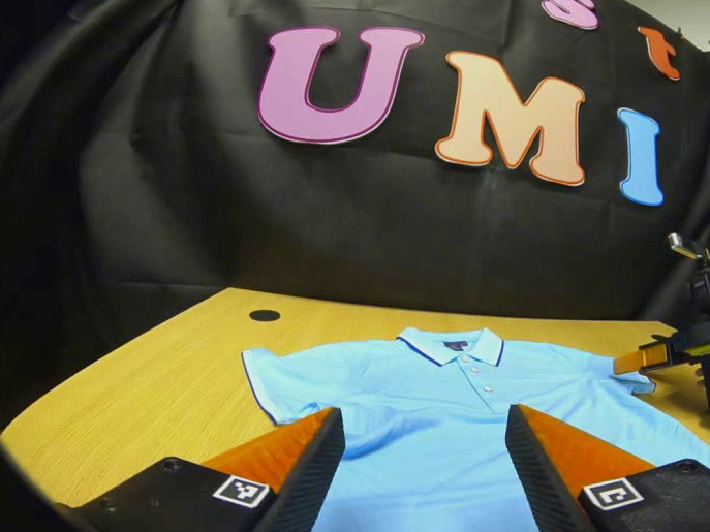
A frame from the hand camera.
Could you estimate how far pixel 413,69 is from the camera? A rough figure will do. Spell it out.
Answer: Five hundred seventy-six millimetres.
Find the depth of the light blue polo shirt near 442,433. A rough figure will do. Spell it out.
Answer: Two hundred fifty-seven millimetres.
Determine whether pixel 511,373 is positioned farther from the camera than pixel 566,300.
Answer: No.
